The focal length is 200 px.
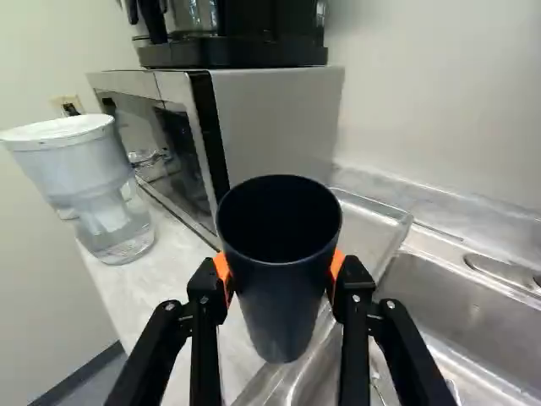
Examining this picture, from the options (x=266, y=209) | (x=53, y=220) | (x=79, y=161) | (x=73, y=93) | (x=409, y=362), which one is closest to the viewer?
(x=409, y=362)

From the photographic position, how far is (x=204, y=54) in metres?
0.260

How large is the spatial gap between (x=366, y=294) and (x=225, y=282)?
9.2 cm

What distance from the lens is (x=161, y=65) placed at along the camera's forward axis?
1.065 feet

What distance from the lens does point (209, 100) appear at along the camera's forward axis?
0.240 metres

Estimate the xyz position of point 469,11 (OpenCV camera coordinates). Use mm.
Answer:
(332, -348, 324)

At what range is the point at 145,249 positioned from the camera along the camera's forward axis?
16.71 inches

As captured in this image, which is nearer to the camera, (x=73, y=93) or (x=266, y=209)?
(x=266, y=209)

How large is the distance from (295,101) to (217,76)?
160 millimetres

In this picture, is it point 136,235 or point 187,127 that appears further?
point 136,235

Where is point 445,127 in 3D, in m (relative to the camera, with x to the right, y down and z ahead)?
(0.354, -0.179, 0.421)

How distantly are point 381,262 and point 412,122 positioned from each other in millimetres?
328

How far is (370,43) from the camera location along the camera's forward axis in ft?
1.436

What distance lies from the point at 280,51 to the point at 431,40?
0.304 meters

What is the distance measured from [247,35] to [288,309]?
372mm

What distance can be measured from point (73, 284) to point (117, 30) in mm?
881

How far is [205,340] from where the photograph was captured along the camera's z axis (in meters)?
0.099

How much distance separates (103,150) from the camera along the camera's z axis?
0.976ft

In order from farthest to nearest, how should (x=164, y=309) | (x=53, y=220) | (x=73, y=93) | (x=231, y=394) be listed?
(x=53, y=220), (x=73, y=93), (x=231, y=394), (x=164, y=309)

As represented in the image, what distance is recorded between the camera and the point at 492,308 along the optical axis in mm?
363

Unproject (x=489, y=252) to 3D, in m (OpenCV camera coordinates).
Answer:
(0.450, 0.087, 0.419)

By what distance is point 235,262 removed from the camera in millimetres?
109

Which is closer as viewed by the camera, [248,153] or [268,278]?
[268,278]
